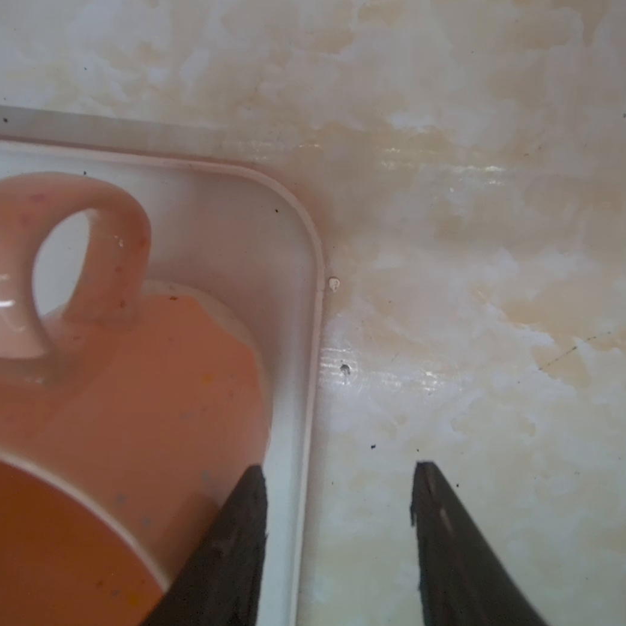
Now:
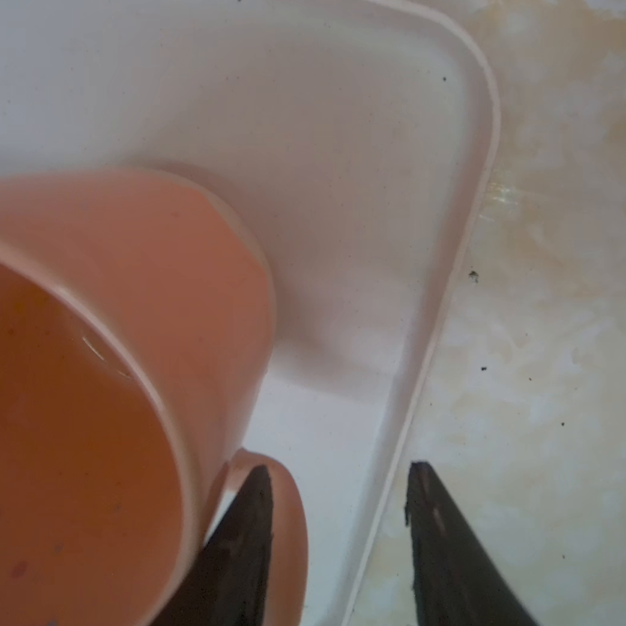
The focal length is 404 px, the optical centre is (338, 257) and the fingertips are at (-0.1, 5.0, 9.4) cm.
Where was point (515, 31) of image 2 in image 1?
[333, 158]
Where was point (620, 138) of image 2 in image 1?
[450, 233]
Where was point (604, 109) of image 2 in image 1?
[429, 211]
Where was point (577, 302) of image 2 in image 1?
[445, 378]
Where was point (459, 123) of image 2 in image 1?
[297, 246]
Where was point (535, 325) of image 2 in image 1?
[411, 402]
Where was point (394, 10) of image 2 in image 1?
[206, 171]
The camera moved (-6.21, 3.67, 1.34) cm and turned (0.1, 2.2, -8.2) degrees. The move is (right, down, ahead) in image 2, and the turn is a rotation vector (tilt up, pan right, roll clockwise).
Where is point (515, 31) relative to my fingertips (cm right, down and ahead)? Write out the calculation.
Match in image 1: (333, 158)
Lens distortion: small
Corrected for the turn = (333, 158) rotated by (-0.1, -2.2, 8.2) degrees = (332, 158)
Shift in x = 332 − 515 = -183 px
Pixels from centre = 332 − 338 = -6 px
Depth = (focal length × move right − pixels from centre × move ahead) / shift = (404 × (-6.21) − (-6) × 1.34) / (-183) = (-2508.84 − (-8.04)) / (-183) = -2500.8 / (-183) = 13.7 cm
Right of the camera ≈ 6.0 cm
Down from the camera ≈ -7.2 cm
From the fingertips = (right, down, depth) − fingertips = (6.0, -7.2, 13.7) − (-0.1, 5.0, 9.4) = (6.1, -12.2, 4.3) cm
Between the fingers? no
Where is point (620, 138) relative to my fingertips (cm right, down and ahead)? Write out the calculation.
Match in image 1: (450, 233)
Lens distortion: small
Corrected for the turn = (450, 233) rotated by (-0.1, -2.2, 8.2) degrees = (436, 249)
Shift in x = 436 − 620 = -184 px
Pixels from centre = 436 − 338 = 98 px
Depth = (focal length × move right − pixels from centre × move ahead) / shift = (404 × (-6.21) − 98 × 1.34) / (-184) = (-2508.84 − 131.32) / (-184) = -2640.16 / (-184) = 14.3 cm
Right of the camera ≈ 10.0 cm
Down from the camera ≈ -3.9 cm
From the fingertips = (right, down, depth) − fingertips = (10.0, -3.9, 14.3) − (-0.1, 5.0, 9.4) = (10.1, -8.9, 4.9) cm
Between the fingers? no
